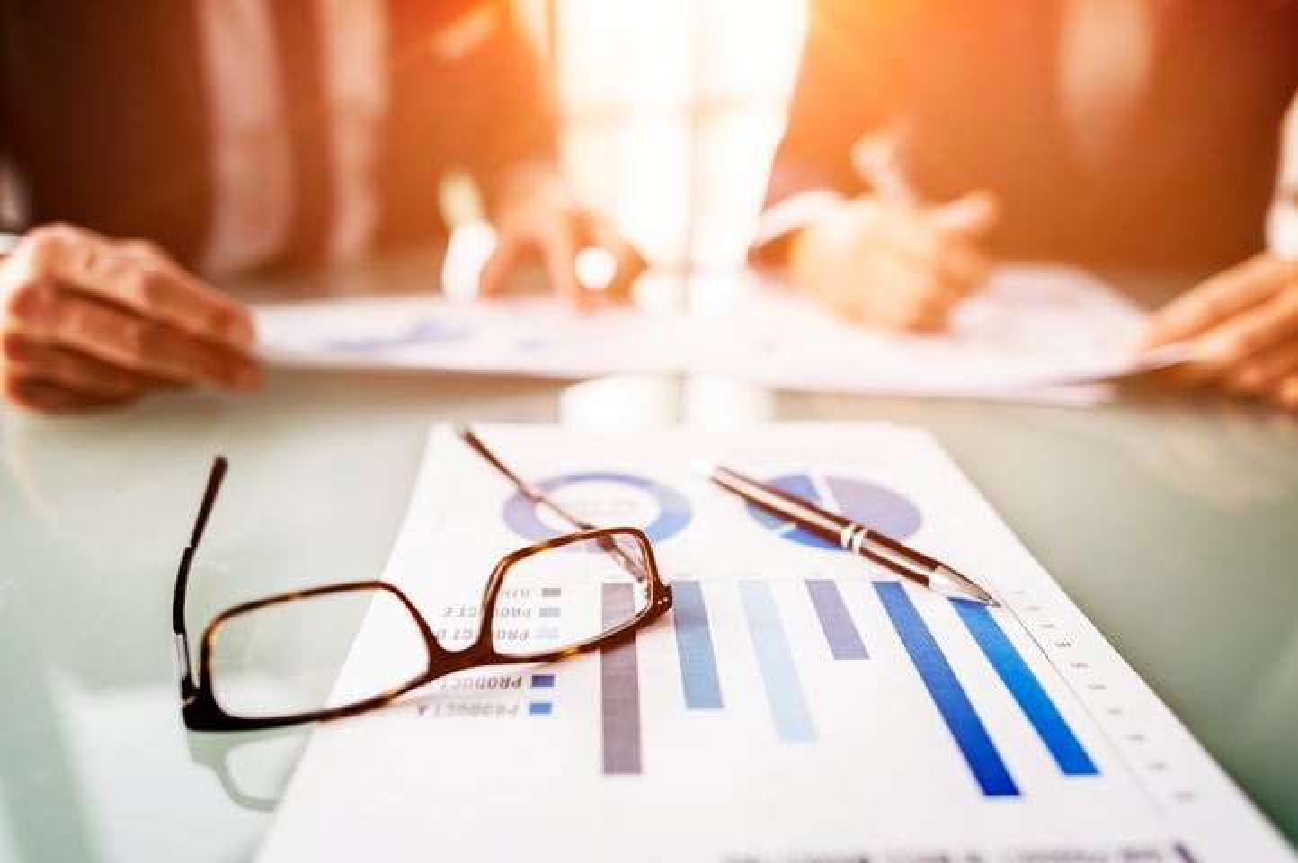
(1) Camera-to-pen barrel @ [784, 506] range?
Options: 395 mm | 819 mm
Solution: 395 mm
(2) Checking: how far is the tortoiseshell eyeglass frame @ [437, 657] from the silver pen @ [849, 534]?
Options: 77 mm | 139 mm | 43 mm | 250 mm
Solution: 139 mm
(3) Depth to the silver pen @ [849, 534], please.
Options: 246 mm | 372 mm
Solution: 372 mm
